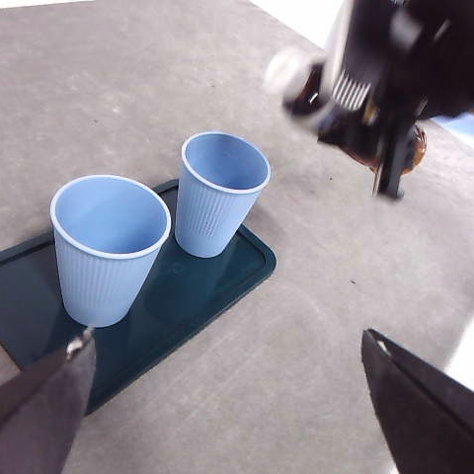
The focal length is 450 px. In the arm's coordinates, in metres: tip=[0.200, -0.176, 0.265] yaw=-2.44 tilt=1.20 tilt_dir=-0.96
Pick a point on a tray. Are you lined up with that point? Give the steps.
Tray: at (242, 266)
Going straight down, the gripper lands: below the picture
Gap right in the picture ~ 0.067 m
Gap up in the picture ~ 0.262 m
Picture right, in the arm's axes = (cos(yaw), sin(yaw)) = (cos(-2.44), sin(-2.44)) = (-0.764, -0.645)
Picture up, in the arm's axes = (-sin(yaw), cos(yaw)) = (0.645, -0.764)
Move = gap right * picture right + gap up * picture up = 0.067 * (-0.764, -0.645) + 0.262 * (0.645, -0.764) = (0.118, -0.243) m
Target = tip + move = (0.200, -0.176) + (0.118, -0.243) = (0.318, -0.419) m
Distance to move = sqrt(0.118**2 + (-0.243)**2) = 0.270 m
Lined up (within 0.02 m)? 0.270 >= 0.02, so no
